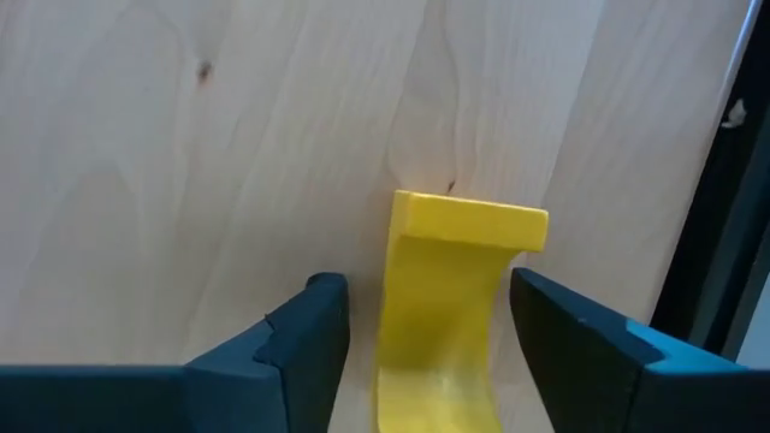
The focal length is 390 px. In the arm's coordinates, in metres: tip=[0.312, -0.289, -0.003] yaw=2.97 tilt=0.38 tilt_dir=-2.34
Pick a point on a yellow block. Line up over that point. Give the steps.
Yellow block: pixel (448, 301)
Where the gripper would land: (424, 288)
Offset right in the picture ~ 0.001 m
Offset up in the picture ~ -0.001 m
Picture right, in the arm's axes = (cos(yaw), sin(yaw)) = (cos(2.97), sin(2.97)) = (-0.985, 0.171)
Picture up, in the arm's axes = (-sin(yaw), cos(yaw)) = (-0.171, -0.985)
Move = offset right * picture right + offset up * picture up = 0.001 * (-0.985, 0.171) + (-0.001) * (-0.171, -0.985) = (-0.001, 0.001) m
Goal = tip + move = (0.312, -0.289) + (-0.001, 0.001) = (0.311, -0.288) m
Length of the move = sqrt((-0.001)**2 + 0.001**2) = 0.001 m
Lined up already (within 0.02 m)? 0.001 < 0.02, so yes
